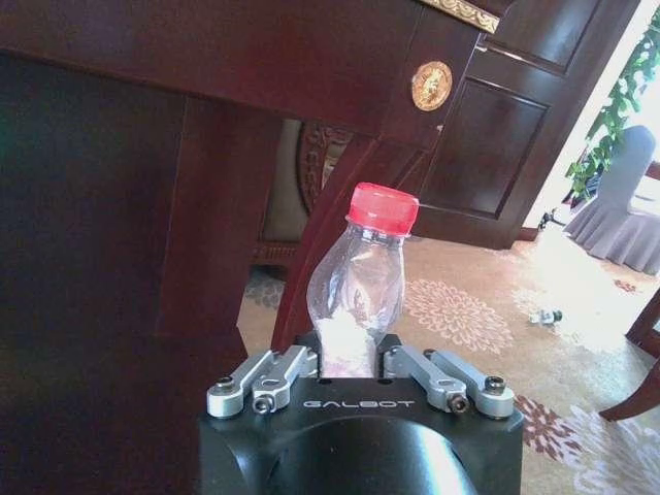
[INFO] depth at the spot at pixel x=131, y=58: 10.4 in
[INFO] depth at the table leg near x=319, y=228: 18.3 in
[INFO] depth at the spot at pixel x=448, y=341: 52.8 in
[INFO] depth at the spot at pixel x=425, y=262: 74.3 in
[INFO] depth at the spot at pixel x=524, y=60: 72.5 in
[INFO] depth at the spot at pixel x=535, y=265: 90.5 in
